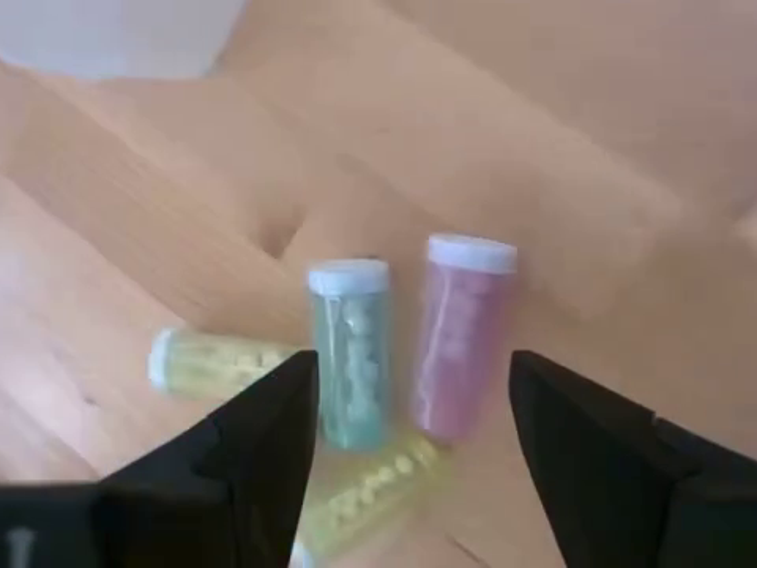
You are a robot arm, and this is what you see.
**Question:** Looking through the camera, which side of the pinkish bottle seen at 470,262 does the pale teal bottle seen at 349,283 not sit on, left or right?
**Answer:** right

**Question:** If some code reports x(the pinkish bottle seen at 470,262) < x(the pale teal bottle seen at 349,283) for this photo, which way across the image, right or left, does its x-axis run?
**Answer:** left

